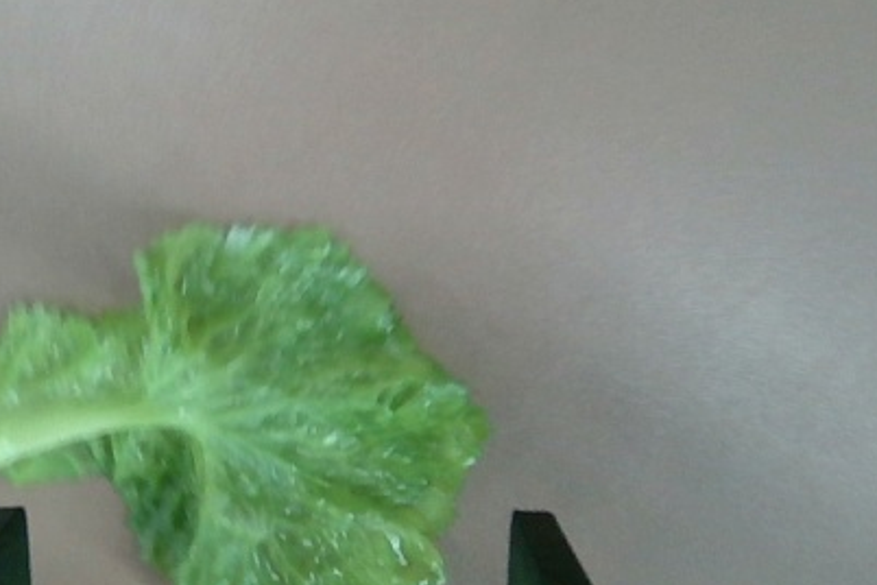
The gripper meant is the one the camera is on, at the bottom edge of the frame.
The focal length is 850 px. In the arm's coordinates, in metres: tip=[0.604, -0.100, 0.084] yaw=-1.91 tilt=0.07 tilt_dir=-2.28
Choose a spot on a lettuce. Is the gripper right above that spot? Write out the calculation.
Lettuce: pixel (251, 439)
Where the gripper would land: (268, 429)
Error right in the image: about -0.004 m
Error up in the image: about -0.003 m
Image right, in the arm's axes = (cos(yaw), sin(yaw)) = (cos(-1.91), sin(-1.91)) = (-0.333, -0.943)
Image up, in the arm's axes = (-sin(yaw), cos(yaw)) = (0.943, -0.333)
Move = error right * image right + error up * image up = -0.004 * (-0.333, -0.943) + (-0.003) * (0.943, -0.333) = (-0.001, 0.005) m
Target = tip + move = (0.604, -0.100) + (-0.001, 0.005) = (0.603, -0.095) m
Length of the move = sqrt((-0.001)^2 + 0.005^2) = 0.005 m
Lined up (within 0.02 m)? 0.005 < 0.02, so yes
